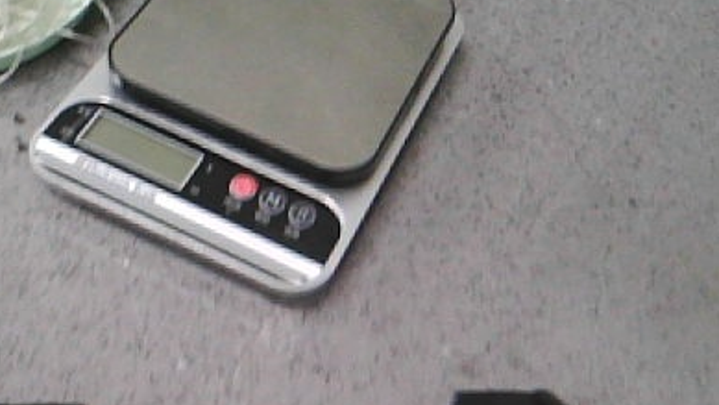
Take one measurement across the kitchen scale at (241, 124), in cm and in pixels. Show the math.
Physical span ≈ 14.2 cm
Edge pixels: (128, 23), (391, 165)
Span in the image = √((391 - 128)² + (165 - 23)²) = 299 px
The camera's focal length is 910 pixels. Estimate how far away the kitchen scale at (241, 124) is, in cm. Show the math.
Depth = focal length × physical span / span in the image = 910 × 14.2 / 299 = 43.2 cm
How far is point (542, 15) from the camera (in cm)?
52.7
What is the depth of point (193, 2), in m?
0.448
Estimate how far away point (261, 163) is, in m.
0.412
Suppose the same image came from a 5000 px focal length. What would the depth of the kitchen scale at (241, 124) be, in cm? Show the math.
Depth = focal length × physical span / span in the image = 5000 × 14.2 / 299 = 237.5 cm
